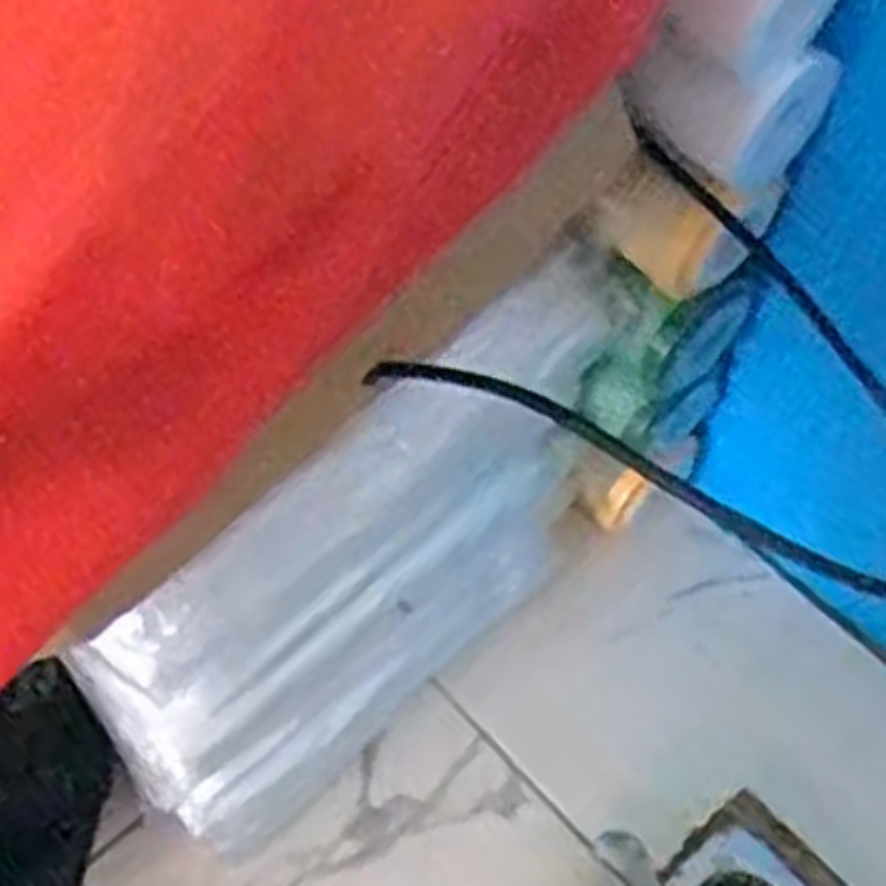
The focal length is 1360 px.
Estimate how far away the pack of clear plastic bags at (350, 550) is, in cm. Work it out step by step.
Edges: (116, 748), (636, 312)
True size ≈ 31.3 cm
Size in the image = √((636 - 116)² + (748 - 312)²) = 679 px
Distance from the camera = focal length · true size / size in the image = 1360 · 31.3 / 679 = 62.7 cm
